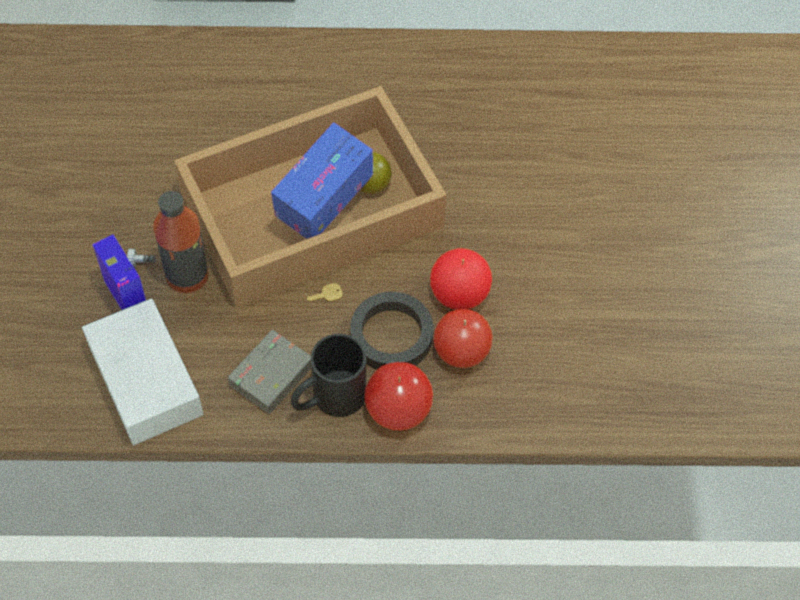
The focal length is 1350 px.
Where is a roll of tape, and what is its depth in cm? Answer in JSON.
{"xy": [398, 305], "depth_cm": 172.9}
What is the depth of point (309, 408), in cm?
164.4
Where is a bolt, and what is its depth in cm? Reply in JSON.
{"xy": [139, 258], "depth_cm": 175.9}
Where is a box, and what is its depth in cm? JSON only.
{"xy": [143, 371], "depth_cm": 163.4}
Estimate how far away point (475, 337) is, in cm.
165.2
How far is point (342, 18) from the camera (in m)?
3.17
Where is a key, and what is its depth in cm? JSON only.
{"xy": [328, 293], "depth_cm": 175.1}
